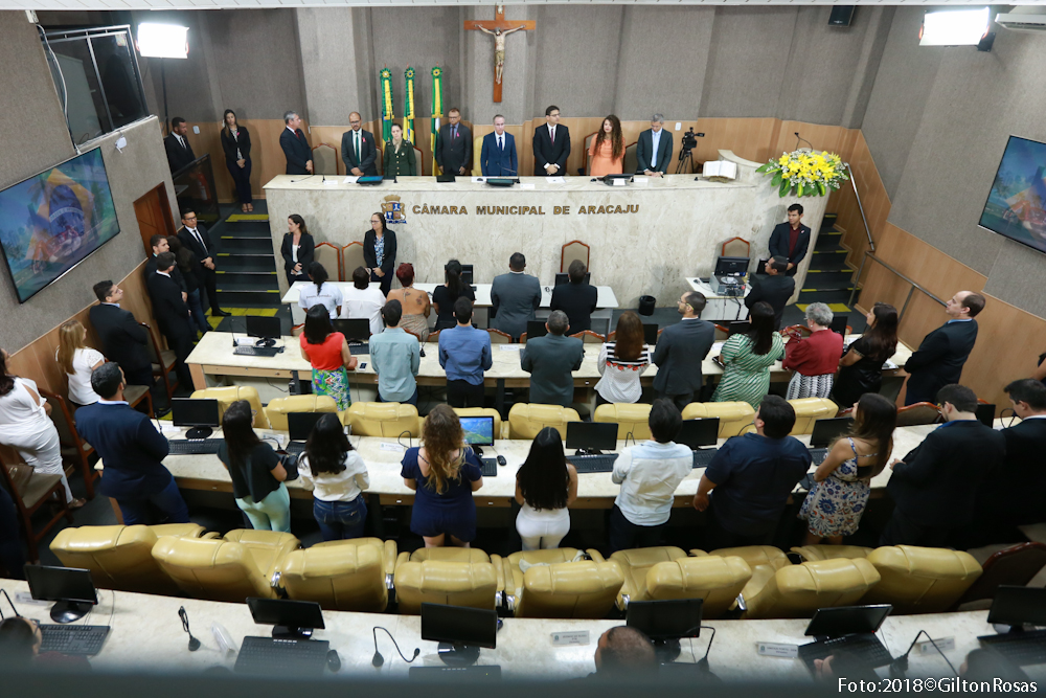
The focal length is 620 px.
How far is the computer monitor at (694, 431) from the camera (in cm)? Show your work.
Edges: (675, 438), (717, 438)
Physical span ≈ 31.9 cm
Span in the image = 717 − 675 = 42 px
Depth = focal length × physical span ÷ span in the image = 620 × 31.9 ÷ 42 = 470.9 cm
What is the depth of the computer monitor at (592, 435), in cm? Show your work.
Edges: (566, 436), (616, 439)
Physical span ≈ 36.9 cm
Span in the image = √((616 − 566)² + (439 − 436)²) = 50 px
Depth = focal length × physical span ÷ span in the image = 620 × 36.9 ÷ 50 = 457.6 cm
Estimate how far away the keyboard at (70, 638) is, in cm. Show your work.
Edges: (40, 628), (109, 630)
Physical span ≈ 34.9 cm
Span in the image = √((109 − 40)² + (630 − 628)²) = 69 px
Depth = focal length × physical span ÷ span in the image = 620 × 34.9 ÷ 69 = 313.6 cm
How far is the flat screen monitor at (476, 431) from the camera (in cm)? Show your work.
Edges: (460, 421), (493, 421)
Physical span ≈ 25.1 cm
Span in the image = 493 − 460 = 33 px
Depth = focal length × physical span ÷ span in the image = 620 × 25.1 ÷ 33 = 471.6 cm
